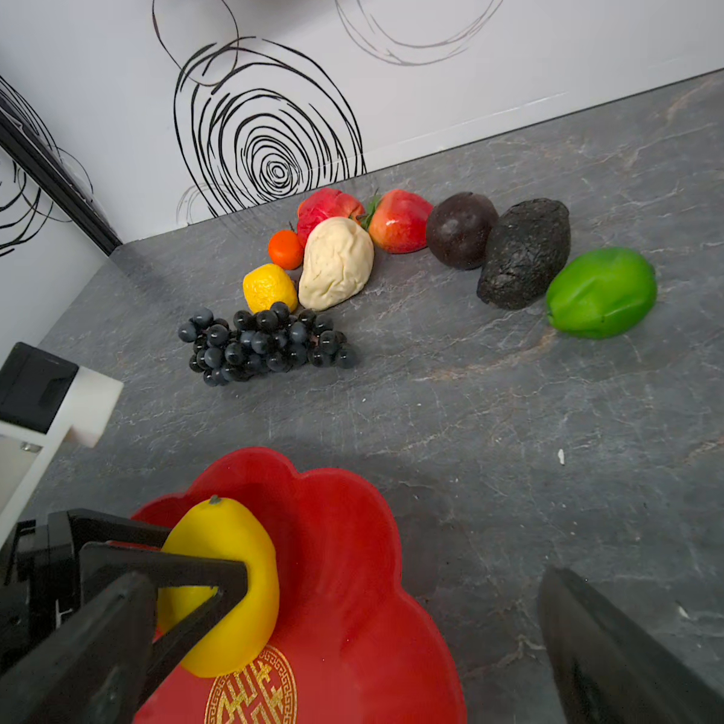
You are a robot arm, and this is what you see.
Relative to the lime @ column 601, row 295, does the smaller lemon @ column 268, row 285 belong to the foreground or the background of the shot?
the background
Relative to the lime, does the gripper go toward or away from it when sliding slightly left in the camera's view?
away from
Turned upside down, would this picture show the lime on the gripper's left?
yes
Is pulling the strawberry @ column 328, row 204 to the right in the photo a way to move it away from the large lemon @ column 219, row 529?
yes
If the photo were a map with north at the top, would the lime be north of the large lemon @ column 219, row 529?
yes
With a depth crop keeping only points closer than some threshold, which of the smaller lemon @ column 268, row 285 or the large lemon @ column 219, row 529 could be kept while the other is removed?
the large lemon
